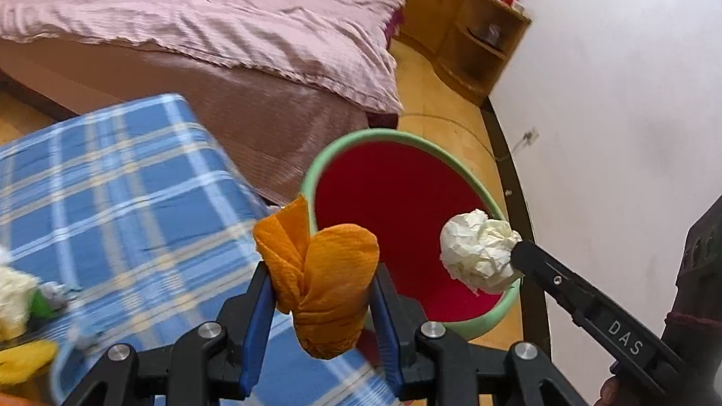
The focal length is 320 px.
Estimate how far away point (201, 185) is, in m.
0.279
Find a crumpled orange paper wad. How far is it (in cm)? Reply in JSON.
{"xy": [324, 282], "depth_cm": 10.4}
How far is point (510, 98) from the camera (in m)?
1.690
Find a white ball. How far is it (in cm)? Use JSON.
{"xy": [478, 256], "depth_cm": 18.7}
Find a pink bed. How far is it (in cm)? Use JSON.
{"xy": [207, 16], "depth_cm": 68.5}
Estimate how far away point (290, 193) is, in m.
0.783
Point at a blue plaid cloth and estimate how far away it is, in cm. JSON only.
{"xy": [135, 200], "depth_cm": 24.6}
